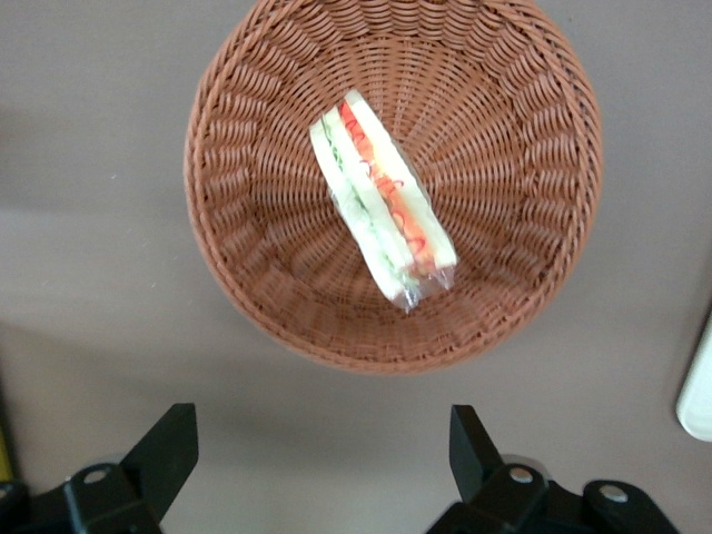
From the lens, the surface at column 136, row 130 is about thirty-five centimetres away.
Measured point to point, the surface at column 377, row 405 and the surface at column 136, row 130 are thirty-three centimetres apart.
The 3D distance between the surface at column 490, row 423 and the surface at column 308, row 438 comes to nineteen centimetres.
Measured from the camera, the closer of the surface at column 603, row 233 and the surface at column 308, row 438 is the surface at column 603, row 233.
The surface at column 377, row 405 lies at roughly forty-three centimetres from the camera.
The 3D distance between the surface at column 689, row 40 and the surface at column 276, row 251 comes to thirty-five centimetres.
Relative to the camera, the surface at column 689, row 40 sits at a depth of thirty-one centimetres.
